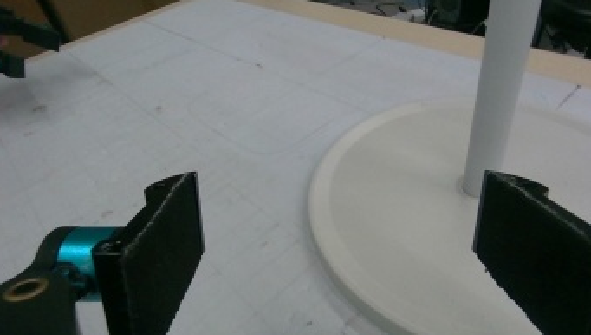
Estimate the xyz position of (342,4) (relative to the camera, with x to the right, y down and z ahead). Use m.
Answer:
(0.299, -1.038, 2.427)

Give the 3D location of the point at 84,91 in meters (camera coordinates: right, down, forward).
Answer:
(-0.250, -0.090, 0.450)

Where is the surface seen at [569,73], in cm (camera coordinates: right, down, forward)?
(23.7, -8.1, 32.3)

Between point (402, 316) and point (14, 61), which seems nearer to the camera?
point (402, 316)

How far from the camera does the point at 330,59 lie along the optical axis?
413 mm

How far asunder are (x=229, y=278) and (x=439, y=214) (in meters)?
0.125

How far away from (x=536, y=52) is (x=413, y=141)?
0.196 metres

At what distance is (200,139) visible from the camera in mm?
332

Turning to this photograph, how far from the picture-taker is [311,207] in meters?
0.232

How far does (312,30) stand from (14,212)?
372 millimetres

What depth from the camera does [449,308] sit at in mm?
170

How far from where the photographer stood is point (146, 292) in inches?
2.78

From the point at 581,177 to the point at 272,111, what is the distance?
236 mm

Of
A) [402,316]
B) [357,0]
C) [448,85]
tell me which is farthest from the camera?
[357,0]

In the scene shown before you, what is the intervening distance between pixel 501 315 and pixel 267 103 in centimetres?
26.3

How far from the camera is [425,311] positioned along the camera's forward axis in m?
0.170

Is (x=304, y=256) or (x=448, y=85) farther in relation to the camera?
(x=448, y=85)

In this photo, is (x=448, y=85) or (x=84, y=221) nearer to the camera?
(x=84, y=221)

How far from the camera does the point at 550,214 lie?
0.243 ft

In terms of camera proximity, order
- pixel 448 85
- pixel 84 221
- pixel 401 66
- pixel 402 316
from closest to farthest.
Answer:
pixel 402 316 → pixel 84 221 → pixel 448 85 → pixel 401 66

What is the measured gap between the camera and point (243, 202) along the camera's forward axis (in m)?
0.263

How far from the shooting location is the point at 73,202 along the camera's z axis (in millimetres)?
292

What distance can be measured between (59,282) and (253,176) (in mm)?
221
